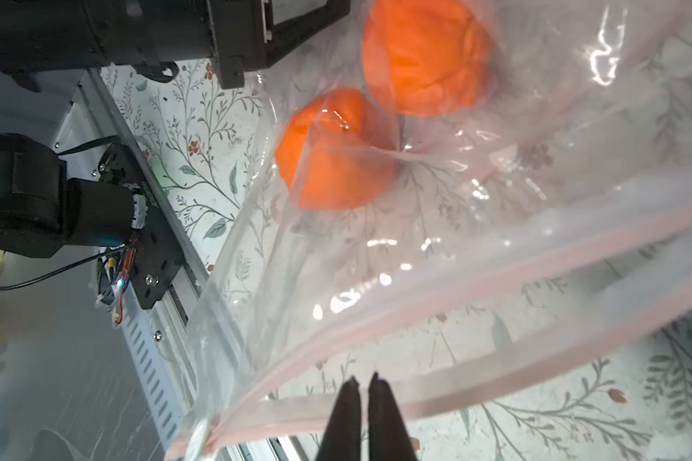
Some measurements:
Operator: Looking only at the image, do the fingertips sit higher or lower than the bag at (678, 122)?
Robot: The fingertips are lower in the image.
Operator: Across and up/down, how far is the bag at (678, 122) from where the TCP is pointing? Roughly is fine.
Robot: That's 142mm right and 43mm up.
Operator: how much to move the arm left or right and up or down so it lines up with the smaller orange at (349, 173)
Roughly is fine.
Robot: 12mm left and 8mm up.
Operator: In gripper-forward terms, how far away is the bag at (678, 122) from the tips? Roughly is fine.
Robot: That'd be 100mm.
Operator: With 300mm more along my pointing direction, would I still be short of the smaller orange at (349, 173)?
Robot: No
